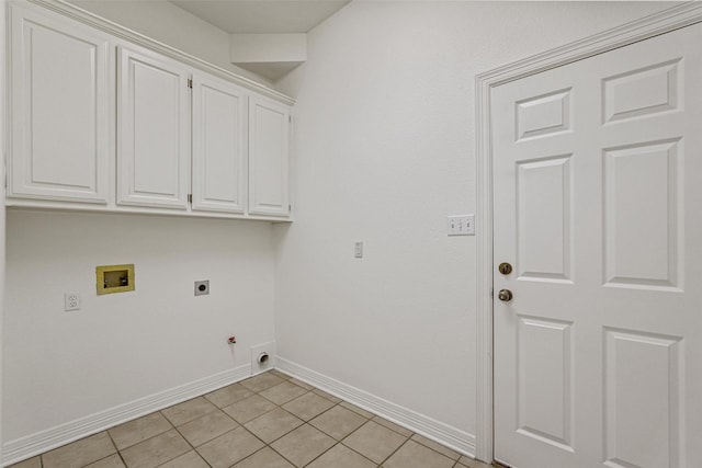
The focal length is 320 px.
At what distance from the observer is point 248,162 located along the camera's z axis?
2.42 meters

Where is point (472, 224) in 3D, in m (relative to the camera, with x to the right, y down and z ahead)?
(0.66, -0.05, 1.73)

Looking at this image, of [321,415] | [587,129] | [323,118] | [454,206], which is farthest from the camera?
[323,118]

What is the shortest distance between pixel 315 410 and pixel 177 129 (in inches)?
81.7

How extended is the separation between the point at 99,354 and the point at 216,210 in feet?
3.75

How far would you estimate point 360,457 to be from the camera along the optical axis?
1.72m

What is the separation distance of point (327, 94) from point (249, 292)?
5.78ft

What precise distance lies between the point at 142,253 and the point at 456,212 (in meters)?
2.08

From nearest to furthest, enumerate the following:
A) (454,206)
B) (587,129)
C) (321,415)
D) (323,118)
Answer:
(587,129), (454,206), (321,415), (323,118)

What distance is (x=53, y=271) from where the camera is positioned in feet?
6.05

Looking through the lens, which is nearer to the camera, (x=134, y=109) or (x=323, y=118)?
(x=134, y=109)

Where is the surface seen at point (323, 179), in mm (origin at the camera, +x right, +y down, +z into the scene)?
(-220, -432, 2514)

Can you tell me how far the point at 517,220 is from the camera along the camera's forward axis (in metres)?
1.60

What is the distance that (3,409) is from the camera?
1.69 m

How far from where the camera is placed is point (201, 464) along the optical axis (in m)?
1.67

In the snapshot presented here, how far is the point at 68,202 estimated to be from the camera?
1.65 meters

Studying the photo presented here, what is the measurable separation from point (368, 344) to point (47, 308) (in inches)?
76.0

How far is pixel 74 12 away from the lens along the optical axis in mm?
1641

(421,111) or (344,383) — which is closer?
(421,111)

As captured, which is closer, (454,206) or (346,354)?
(454,206)

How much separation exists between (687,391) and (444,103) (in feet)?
5.45

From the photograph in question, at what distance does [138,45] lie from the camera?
1883mm

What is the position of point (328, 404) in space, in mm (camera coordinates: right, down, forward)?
(-159, 1213, 2262)
